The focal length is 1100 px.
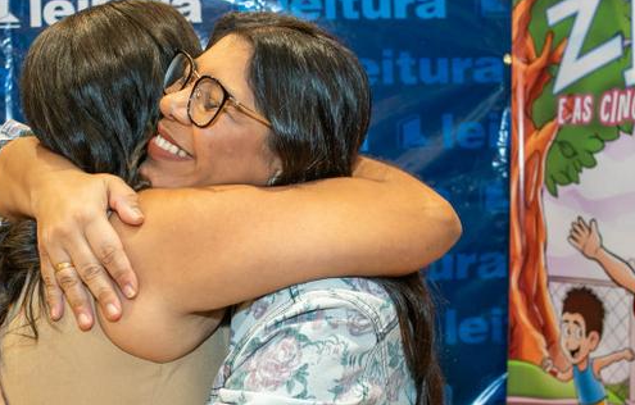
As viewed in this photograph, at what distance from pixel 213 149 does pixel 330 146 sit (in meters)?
0.13

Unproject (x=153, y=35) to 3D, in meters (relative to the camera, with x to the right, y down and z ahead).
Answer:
(-0.20, -0.20, 1.31)

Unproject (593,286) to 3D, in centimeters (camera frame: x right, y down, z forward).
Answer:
(65, 20, 270)

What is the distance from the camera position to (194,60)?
1.23 m

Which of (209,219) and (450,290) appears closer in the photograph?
(209,219)

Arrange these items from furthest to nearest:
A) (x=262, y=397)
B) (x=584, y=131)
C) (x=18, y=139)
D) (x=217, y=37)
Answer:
(x=584, y=131), (x=18, y=139), (x=217, y=37), (x=262, y=397)

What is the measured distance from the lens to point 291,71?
3.83 feet

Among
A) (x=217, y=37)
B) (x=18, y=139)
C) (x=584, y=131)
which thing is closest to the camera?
(x=217, y=37)

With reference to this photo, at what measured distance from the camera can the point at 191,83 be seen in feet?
3.97

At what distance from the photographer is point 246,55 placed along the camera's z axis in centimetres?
118

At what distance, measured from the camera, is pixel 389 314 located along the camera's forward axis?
3.66 feet

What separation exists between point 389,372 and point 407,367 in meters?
0.07

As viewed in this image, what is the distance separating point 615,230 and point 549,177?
241 millimetres

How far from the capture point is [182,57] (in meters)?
1.27

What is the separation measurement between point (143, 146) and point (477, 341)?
74.8 inches

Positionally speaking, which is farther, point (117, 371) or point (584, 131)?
point (584, 131)

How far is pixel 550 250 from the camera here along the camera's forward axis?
281cm

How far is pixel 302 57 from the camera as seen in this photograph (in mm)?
1173

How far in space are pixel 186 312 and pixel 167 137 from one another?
247 mm

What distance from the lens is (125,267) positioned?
1.10 metres

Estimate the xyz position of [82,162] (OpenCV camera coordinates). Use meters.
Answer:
(-0.29, -0.05, 1.33)

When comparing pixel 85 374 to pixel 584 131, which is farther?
pixel 584 131

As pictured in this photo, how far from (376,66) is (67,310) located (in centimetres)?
195
